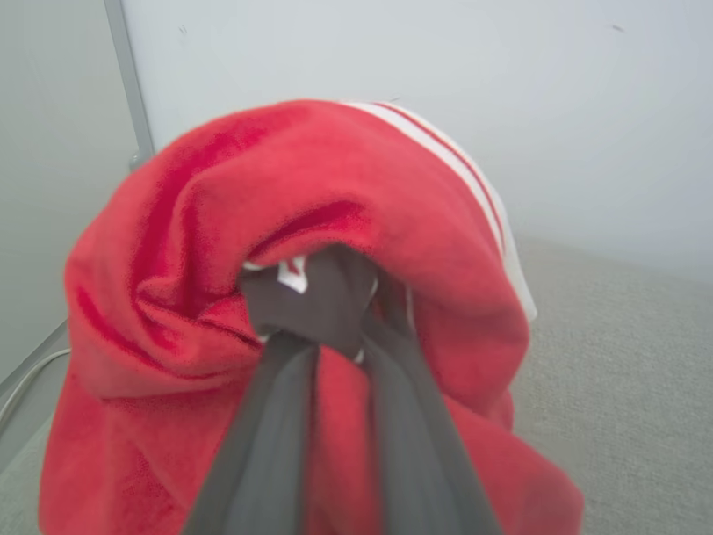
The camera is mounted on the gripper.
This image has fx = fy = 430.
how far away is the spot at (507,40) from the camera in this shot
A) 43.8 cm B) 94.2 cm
A)

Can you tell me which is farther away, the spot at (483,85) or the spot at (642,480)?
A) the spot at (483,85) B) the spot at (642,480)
A)

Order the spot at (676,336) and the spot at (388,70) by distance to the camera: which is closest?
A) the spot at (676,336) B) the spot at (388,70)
A)

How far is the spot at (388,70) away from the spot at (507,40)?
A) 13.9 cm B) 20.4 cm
A)

